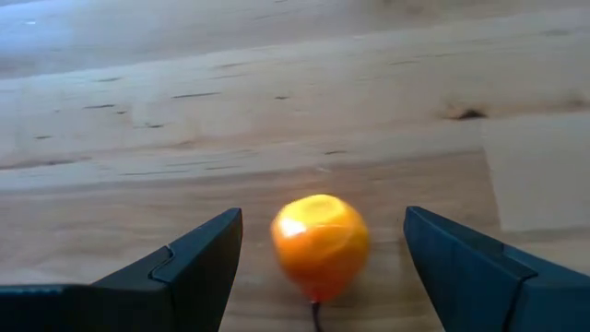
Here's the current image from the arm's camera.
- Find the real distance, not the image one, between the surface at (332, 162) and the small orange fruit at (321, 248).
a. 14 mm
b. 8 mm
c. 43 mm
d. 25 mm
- c.
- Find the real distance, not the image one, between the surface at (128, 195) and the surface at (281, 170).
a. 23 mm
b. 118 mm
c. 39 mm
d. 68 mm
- d.
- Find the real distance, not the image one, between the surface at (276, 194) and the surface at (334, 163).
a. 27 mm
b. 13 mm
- a.
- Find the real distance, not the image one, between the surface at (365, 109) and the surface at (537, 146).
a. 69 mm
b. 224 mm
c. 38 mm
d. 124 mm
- a.
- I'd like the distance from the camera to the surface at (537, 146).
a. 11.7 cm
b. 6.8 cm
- a.
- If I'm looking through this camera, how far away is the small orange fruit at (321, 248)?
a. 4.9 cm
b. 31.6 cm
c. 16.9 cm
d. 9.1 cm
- d.
